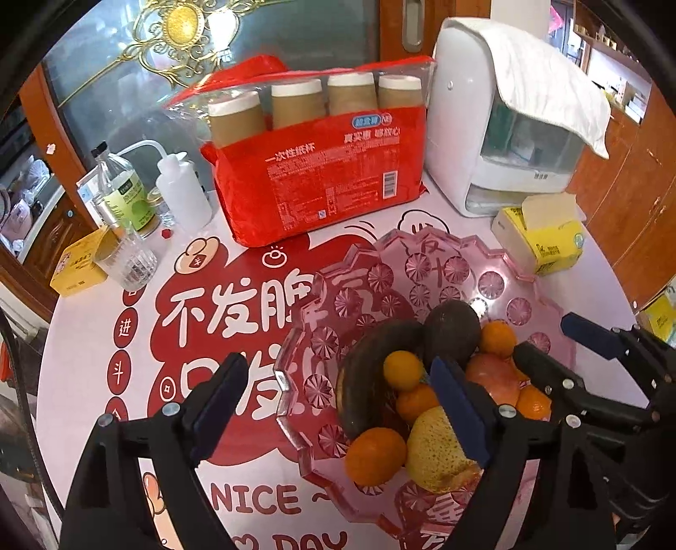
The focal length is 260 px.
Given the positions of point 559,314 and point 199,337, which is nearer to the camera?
point 559,314

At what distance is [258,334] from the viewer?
0.266m

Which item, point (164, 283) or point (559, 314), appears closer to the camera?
point (559, 314)

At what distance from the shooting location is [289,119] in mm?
223

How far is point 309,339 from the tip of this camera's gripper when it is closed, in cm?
7.6

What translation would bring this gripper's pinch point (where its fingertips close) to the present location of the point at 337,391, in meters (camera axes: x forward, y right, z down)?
(0.056, 0.001, 0.045)

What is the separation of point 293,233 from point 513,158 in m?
0.306

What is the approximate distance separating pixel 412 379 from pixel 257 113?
0.279m

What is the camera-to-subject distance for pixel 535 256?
0.820 feet

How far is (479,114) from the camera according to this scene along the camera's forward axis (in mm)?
209

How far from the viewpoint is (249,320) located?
276 mm

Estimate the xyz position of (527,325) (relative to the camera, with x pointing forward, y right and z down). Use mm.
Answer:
(209, 193, 39)

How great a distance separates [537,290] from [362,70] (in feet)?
0.988

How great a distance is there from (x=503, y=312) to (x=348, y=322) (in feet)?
0.533

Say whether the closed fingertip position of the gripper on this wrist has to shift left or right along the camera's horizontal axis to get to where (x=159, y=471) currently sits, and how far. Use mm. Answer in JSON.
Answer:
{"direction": "left", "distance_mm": 47}

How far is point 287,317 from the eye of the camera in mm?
276

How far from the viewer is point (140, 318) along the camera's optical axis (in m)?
0.280

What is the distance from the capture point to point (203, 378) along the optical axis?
24.0 cm

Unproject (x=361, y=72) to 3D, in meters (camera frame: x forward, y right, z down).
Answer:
(0.216, 0.028, -0.238)

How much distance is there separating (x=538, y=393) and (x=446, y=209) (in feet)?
0.949

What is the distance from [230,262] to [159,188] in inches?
6.27

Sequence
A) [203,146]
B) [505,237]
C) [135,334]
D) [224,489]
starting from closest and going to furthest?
[224,489] < [203,146] < [135,334] < [505,237]

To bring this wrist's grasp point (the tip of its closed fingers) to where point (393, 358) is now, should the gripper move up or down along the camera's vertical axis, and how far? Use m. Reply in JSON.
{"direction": "down", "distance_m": 0.023}

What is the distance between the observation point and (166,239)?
0.357m

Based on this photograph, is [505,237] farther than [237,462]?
Yes

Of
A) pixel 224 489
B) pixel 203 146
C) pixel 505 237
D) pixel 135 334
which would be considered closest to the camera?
pixel 224 489

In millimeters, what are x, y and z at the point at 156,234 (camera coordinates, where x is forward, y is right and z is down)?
(363, -308, -91)
